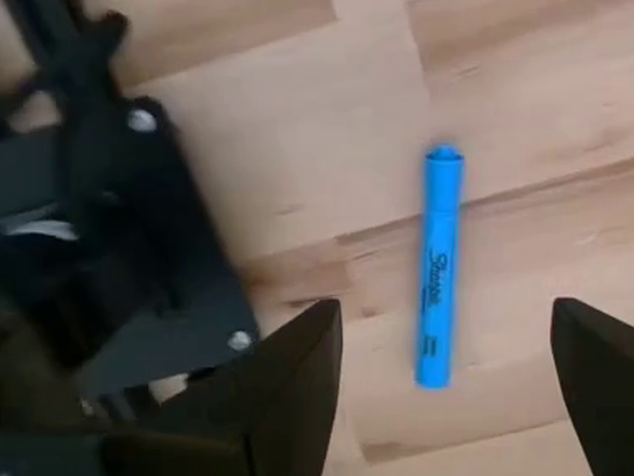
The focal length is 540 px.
The spot at (195, 466) is how far from the camera? Report lengths in millimeters. Answer: about 48 mm
Point to a blue marker, then give the depth in millimeters. Answer: (435, 267), 249 mm
